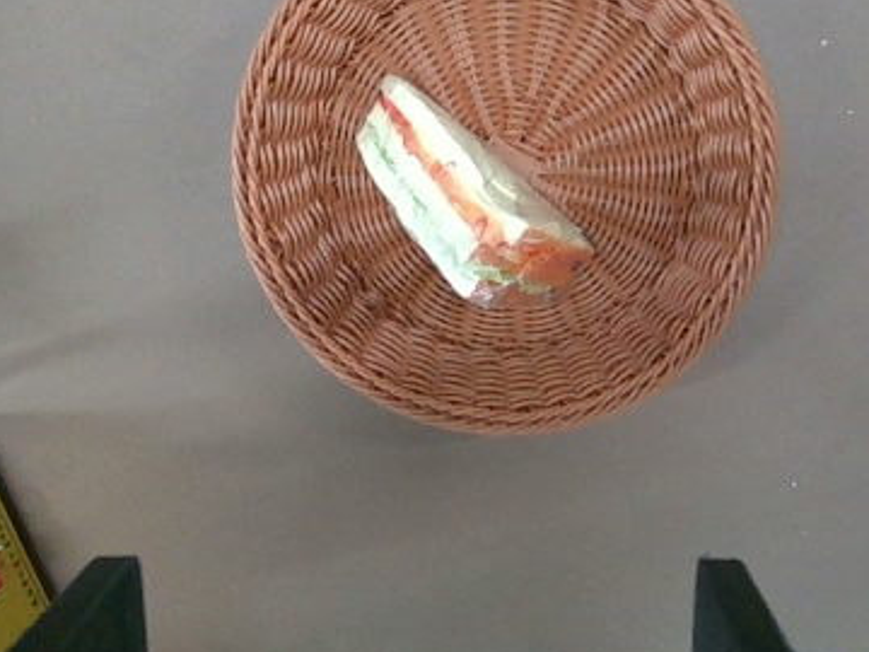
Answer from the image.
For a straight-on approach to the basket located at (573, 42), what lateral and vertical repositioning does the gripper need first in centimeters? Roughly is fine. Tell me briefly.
Just 6 cm right and 12 cm up.
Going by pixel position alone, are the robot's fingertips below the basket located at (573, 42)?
Yes.
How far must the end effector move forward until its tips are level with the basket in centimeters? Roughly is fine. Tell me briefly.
About 39 cm along the axis.
